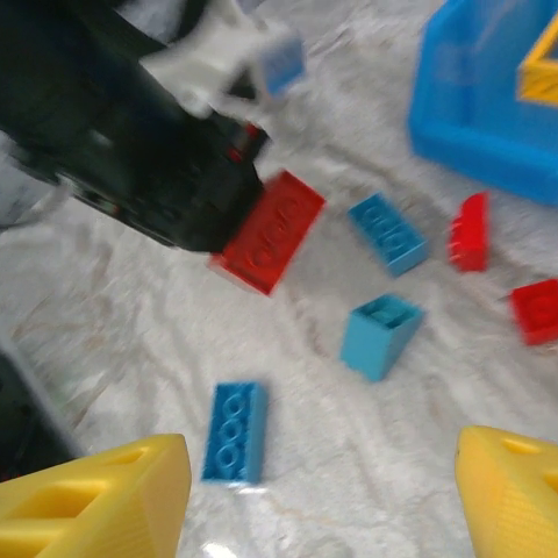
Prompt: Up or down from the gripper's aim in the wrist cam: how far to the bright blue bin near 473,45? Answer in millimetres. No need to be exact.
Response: 86 mm up

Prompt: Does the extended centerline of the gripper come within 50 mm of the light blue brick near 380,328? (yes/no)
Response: no

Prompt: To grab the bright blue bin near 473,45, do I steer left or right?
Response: right

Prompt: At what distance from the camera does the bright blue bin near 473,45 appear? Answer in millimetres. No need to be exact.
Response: 333 mm

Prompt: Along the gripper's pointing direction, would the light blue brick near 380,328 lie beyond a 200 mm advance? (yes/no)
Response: no

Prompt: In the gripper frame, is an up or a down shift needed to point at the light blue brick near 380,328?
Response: down

